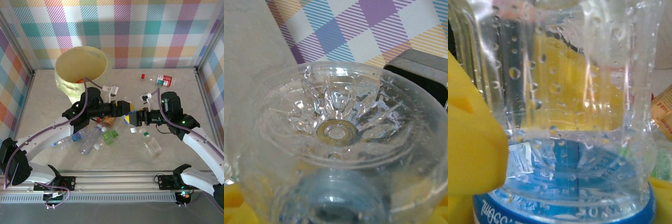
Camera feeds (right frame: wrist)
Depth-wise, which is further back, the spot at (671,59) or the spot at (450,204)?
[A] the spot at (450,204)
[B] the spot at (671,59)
B
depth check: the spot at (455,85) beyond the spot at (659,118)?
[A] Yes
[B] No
B
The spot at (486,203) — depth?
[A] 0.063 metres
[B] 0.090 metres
A
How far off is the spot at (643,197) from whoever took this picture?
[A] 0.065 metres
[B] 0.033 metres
A
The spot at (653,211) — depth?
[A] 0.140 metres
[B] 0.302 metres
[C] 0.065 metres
C
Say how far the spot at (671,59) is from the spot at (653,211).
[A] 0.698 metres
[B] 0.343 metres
B
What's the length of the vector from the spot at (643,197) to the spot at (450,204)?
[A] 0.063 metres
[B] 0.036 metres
A
